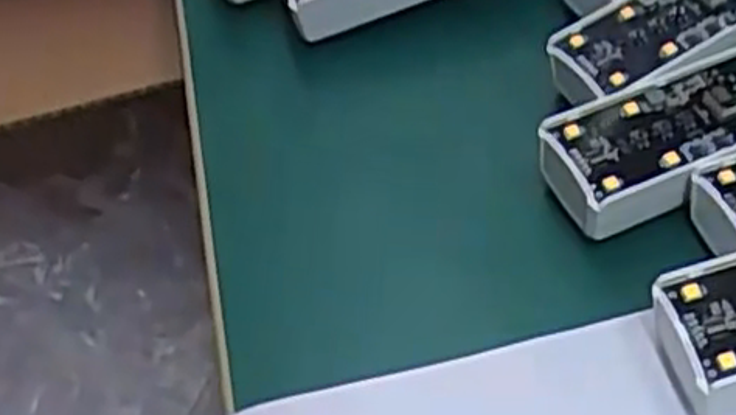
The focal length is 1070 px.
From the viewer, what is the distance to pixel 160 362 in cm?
77.2

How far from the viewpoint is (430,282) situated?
21.72 inches

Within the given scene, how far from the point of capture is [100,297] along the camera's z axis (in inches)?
31.83

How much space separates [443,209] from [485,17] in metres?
0.097

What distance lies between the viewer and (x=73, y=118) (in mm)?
770

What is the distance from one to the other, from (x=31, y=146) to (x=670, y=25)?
0.504 meters

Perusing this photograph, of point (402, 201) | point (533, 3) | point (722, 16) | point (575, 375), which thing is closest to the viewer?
point (575, 375)

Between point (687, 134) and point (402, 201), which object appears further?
point (402, 201)

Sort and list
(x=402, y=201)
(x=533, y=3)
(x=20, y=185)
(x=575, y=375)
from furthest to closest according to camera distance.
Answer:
1. (x=20, y=185)
2. (x=402, y=201)
3. (x=533, y=3)
4. (x=575, y=375)

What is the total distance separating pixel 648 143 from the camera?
0.380m

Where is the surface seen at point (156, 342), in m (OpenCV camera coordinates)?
(-0.146, 0.093, 0.767)

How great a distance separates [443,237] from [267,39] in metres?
0.129

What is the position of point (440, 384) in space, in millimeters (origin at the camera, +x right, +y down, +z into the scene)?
(24, 59, 357)

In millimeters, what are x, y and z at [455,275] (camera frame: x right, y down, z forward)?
(45, 35, 543)

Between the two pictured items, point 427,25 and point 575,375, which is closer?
point 575,375

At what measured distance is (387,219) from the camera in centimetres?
54.9

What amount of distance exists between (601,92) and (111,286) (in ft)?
1.661

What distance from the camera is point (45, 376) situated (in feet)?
2.531

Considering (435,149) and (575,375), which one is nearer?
(575,375)

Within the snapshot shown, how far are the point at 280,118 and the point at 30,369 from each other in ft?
1.133

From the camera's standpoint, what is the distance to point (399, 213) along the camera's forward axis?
0.541 m

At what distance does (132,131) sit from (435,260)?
31.7cm

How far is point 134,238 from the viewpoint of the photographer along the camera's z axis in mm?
798
